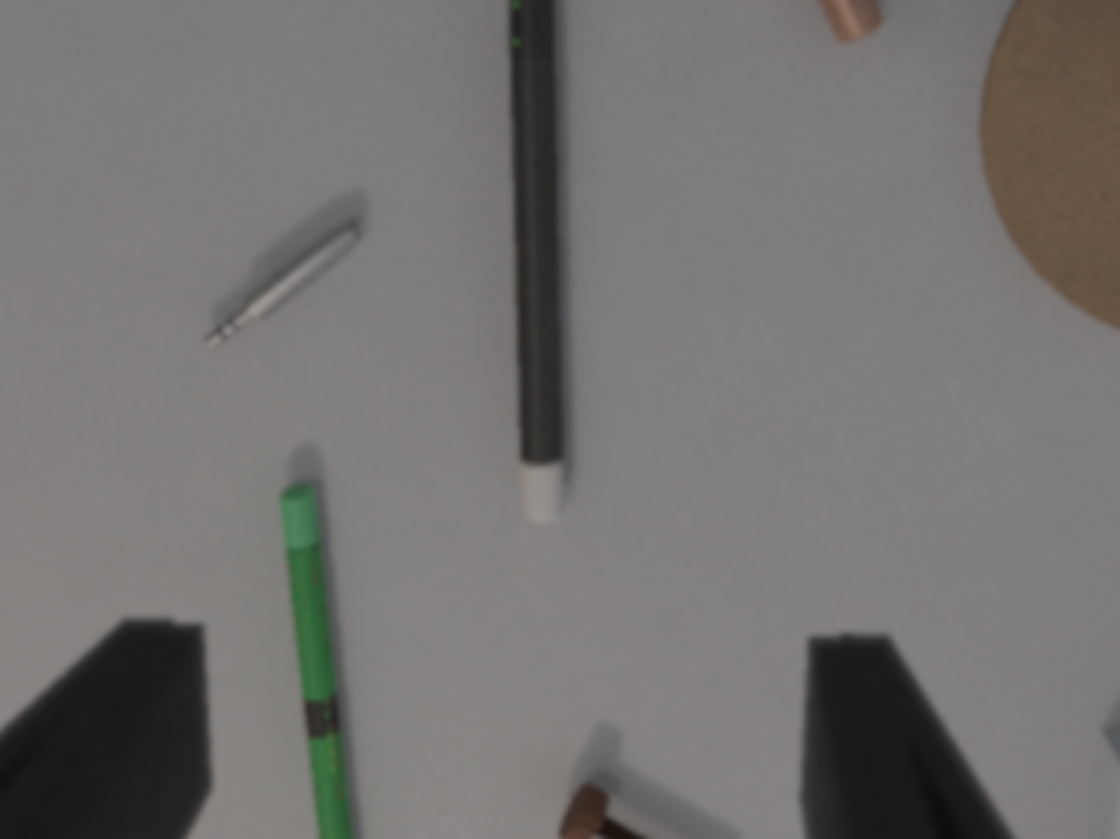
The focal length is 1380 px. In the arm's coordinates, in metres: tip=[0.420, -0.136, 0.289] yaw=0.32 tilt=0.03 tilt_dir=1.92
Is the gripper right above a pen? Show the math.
Pen: at (537, 214)
Where the gripper would land: (616, 192)
Gap right in the picture ~ -0.017 m
Gap up in the picture ~ -0.004 m
Picture right, in the arm's axes = (cos(yaw), sin(yaw)) = (cos(0.32), sin(0.32)) = (0.949, 0.315)
Picture up, in the arm's axes = (-sin(yaw), cos(yaw)) = (-0.315, 0.949)
Move = gap right * picture right + gap up * picture up = -0.017 * (0.949, 0.315) + (-0.004) * (-0.315, 0.949) = (-0.015, -0.009) m
Target = tip + move = (0.420, -0.136) + (-0.015, -0.009) = (0.405, -0.145) m
Distance to move = sqrt((-0.015)**2 + (-0.009)**2) = 0.017 m
Lined up (within 0.02 m)? 0.017 < 0.02, so yes
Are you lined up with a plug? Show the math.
Plug: at (288, 279)
Where the gripper would land: (616, 192)
Gap right in the picture ~ -0.073 m
Gap up in the picture ~ -0.020 m
Picture right, in the arm's axes = (cos(yaw), sin(yaw)) = (cos(0.32), sin(0.32)) = (0.949, 0.315)
Picture up, in the arm's axes = (-sin(yaw), cos(yaw)) = (-0.315, 0.949)
Move = gap right * picture right + gap up * picture up = -0.073 * (0.949, 0.315) + (-0.020) * (-0.315, 0.949) = (-0.063, -0.042) m
Target = tip + move = (0.420, -0.136) + (-0.063, -0.042) = (0.357, -0.178) m
Distance to move = sqrt((-0.063)**2 + (-0.042)**2) = 0.076 m
Lined up (within 0.02 m)? 0.076 >= 0.02, so no
